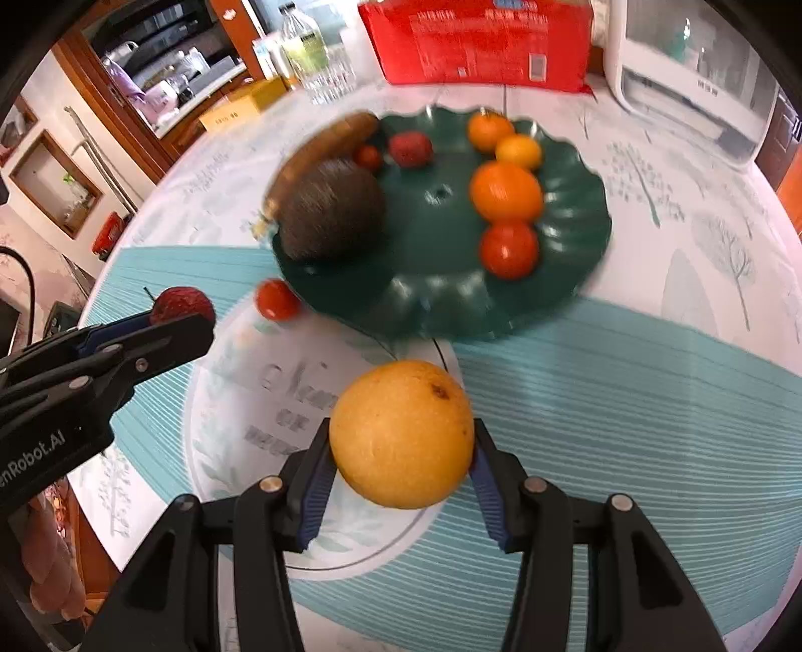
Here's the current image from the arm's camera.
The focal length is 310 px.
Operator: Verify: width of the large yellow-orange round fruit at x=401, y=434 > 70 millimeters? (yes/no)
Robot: no
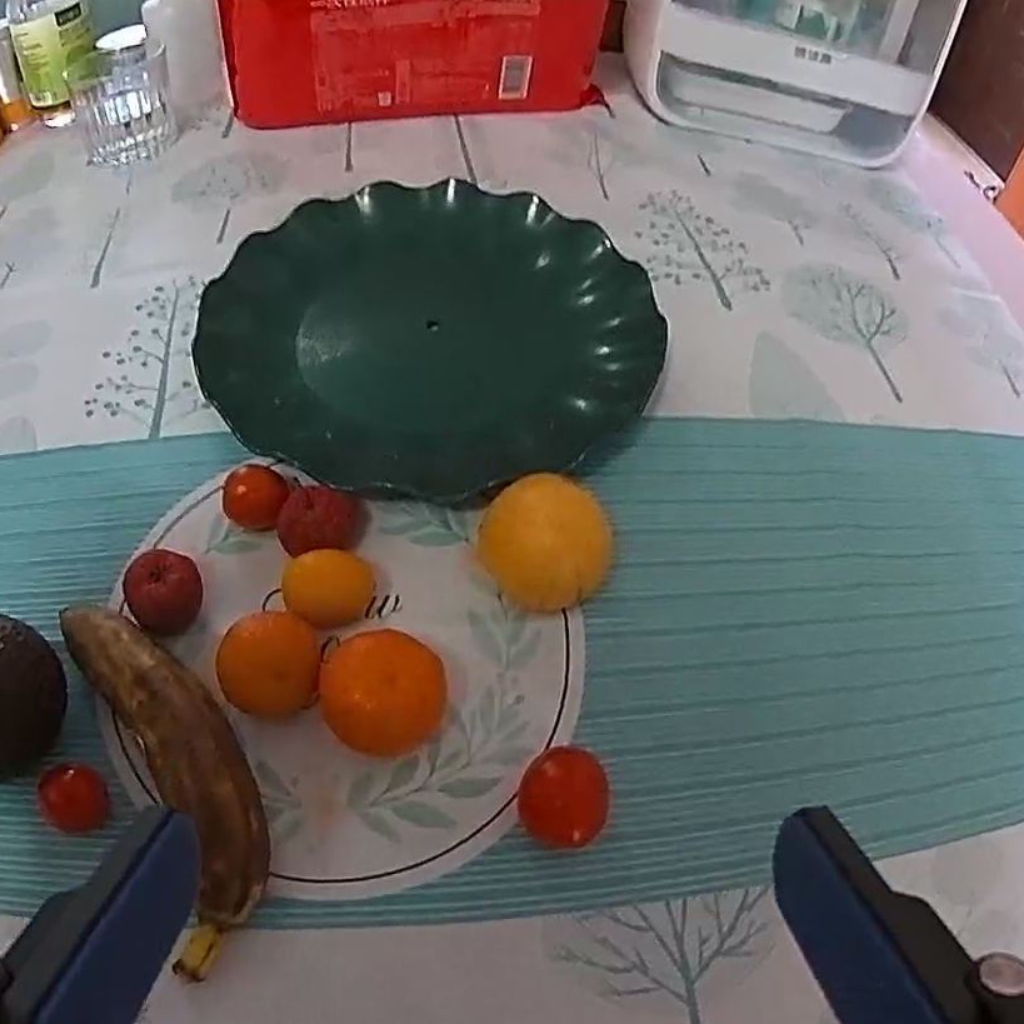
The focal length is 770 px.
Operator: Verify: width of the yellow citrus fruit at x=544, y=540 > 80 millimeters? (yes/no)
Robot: no
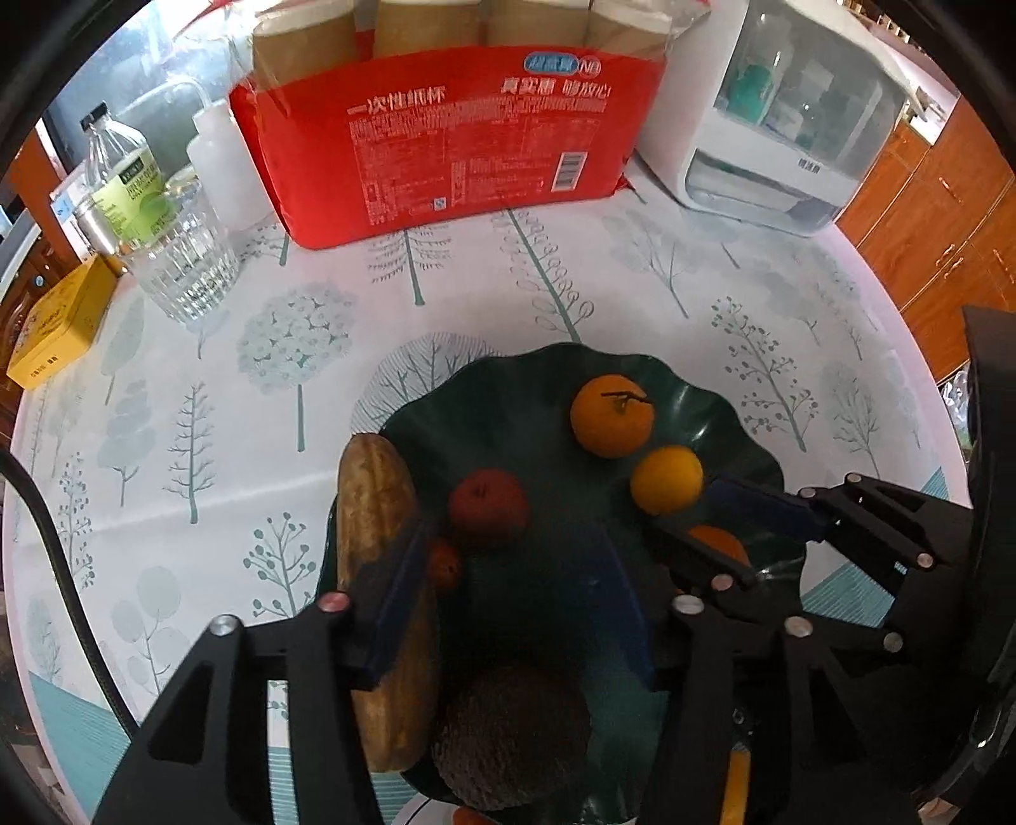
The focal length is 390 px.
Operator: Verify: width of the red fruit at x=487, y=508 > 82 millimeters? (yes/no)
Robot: no
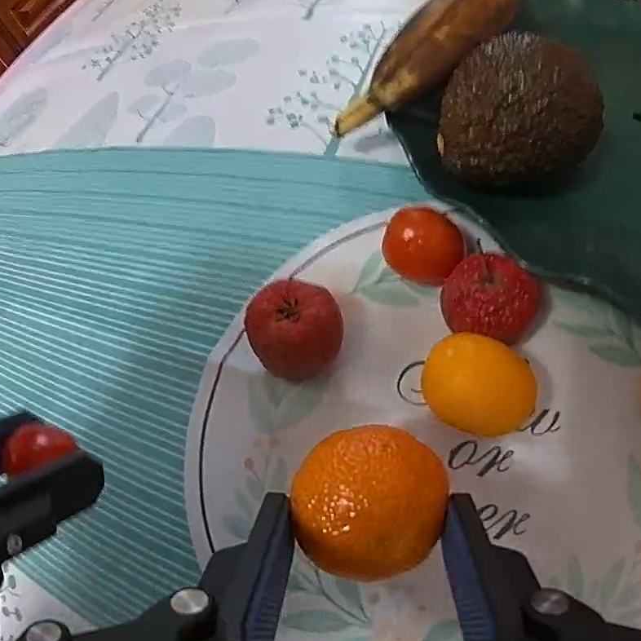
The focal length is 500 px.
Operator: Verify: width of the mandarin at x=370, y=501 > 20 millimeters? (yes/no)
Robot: yes
